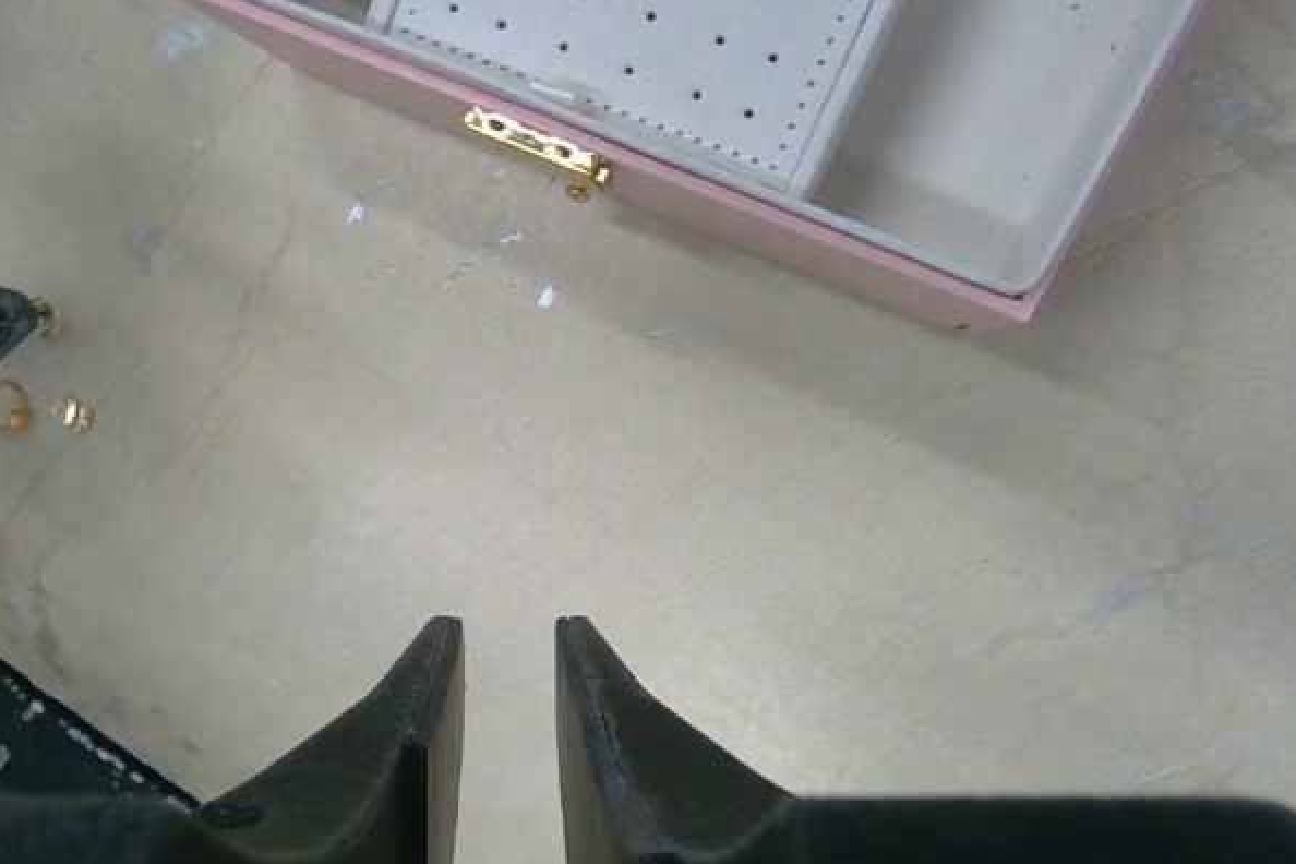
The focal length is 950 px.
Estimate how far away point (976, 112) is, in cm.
21.9
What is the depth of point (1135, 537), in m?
0.26
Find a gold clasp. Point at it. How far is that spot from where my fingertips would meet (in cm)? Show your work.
Where the fingertips would meet: at (506, 633), depth ≈ 15.0 cm
Gold clasp: at (496, 127), depth ≈ 22.0 cm
Forward = object depth − fingertip depth = 22.0 − 15.0 = 7.0 cm
Right of the fingertips ≈ -0.3 cm
Down from the fingertips ≈ -11.0 cm
Distance = √(forward² + right² + down²) = √(7.0² + (-0.3)² + (-11.0)²) = 13.0 cm
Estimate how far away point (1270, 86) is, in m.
0.24
